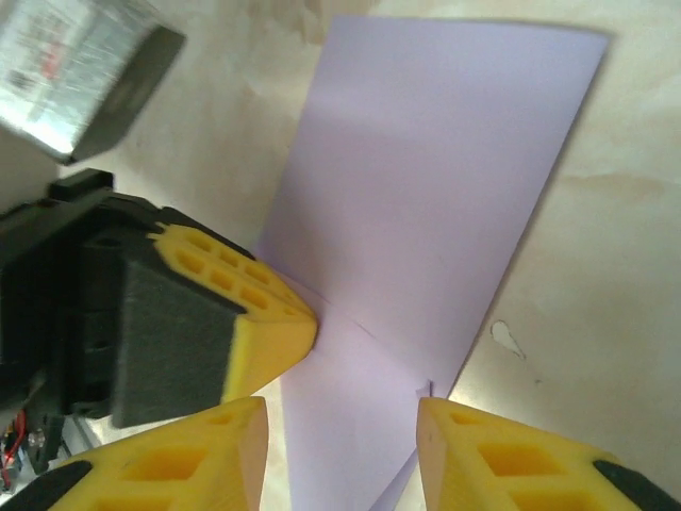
Before approaching the paper near (436, 122), the arm must first move 1 in right and 2 in up.
Depth-wise, along the approach, the paper near (436, 122) lies in front of the fingers by 3 in.
